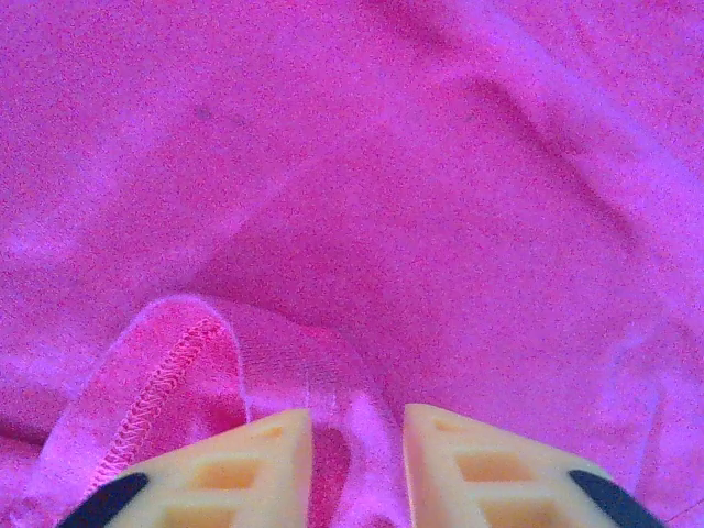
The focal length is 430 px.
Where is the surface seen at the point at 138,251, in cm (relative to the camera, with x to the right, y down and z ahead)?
(-6.3, -0.4, 12.5)

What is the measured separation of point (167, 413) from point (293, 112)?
0.097 m

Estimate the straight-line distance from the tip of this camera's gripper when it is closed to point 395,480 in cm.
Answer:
4.3

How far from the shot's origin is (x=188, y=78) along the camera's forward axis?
126mm

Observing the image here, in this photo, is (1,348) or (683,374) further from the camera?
(683,374)

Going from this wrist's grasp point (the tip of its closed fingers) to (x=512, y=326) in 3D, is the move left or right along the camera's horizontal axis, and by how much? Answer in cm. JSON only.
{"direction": "right", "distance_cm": 5.9}

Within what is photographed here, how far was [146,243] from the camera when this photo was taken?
0.125 metres

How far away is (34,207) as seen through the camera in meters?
0.117

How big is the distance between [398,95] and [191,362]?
0.352ft

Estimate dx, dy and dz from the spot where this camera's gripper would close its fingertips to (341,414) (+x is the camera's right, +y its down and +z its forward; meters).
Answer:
(-0.004, 0.005, 0.023)

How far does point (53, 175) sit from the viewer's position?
0.388ft

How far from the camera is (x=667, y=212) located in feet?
0.588

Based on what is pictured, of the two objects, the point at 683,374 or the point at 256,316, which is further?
the point at 683,374

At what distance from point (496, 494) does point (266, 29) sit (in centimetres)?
13.5

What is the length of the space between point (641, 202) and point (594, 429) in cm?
9.6

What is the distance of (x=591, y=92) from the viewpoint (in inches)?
6.52

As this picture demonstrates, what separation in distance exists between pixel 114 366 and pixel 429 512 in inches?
3.72

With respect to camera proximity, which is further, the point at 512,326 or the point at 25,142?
the point at 512,326

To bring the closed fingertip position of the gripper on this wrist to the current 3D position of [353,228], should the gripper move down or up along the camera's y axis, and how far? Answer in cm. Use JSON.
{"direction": "up", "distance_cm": 4.7}

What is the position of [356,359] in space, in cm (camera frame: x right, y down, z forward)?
(0.1, 3.0, 13.6)

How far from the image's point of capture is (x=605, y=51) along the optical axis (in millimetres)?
166

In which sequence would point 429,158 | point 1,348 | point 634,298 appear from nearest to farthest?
point 1,348 < point 429,158 < point 634,298

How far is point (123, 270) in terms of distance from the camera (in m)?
0.123

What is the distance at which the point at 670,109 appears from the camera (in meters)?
0.177

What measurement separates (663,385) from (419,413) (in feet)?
0.526

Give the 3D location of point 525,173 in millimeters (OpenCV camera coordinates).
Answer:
(64, -34, 160)

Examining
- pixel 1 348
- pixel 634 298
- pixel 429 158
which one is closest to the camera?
pixel 1 348
